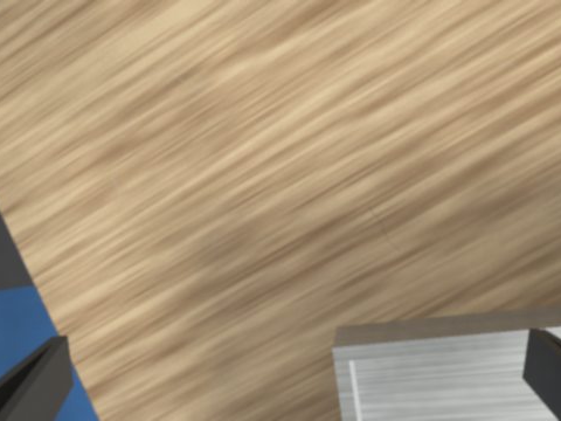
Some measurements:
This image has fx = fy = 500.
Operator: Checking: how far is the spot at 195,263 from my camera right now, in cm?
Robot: Approximately 20.2cm.
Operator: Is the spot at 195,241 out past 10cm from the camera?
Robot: Yes.
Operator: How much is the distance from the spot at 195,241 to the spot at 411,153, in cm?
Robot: I'd say 9.1cm.
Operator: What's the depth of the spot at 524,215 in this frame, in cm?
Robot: It's about 18.4cm away.
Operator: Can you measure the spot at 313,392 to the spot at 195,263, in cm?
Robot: approx 6.7cm
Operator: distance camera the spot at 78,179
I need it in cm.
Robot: The depth is 21.1cm.
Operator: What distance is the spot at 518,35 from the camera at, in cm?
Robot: About 18.8cm.
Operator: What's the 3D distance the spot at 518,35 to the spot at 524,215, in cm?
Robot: Just about 6.6cm.
